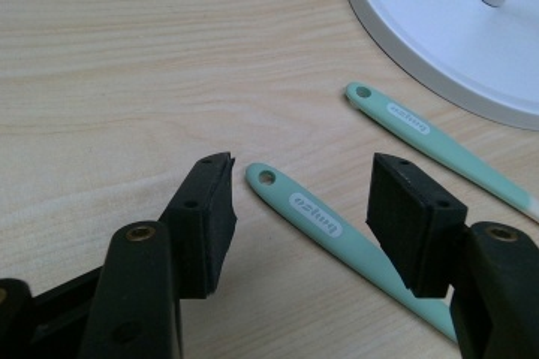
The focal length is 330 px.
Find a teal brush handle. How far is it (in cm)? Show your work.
Location: (300, 207)
Endpoints: (345, 262), (364, 237)
Apparent size = sqrt((364 - 345)**2 + (262 - 237)**2) = 31 px
True size ~ 1.3 cm
Depth = focal length * true size / apparent size = 330 * 1.3 / 31 = 13.8 cm
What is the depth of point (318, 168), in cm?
14.7
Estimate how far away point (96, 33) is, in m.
0.154
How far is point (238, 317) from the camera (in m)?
0.113
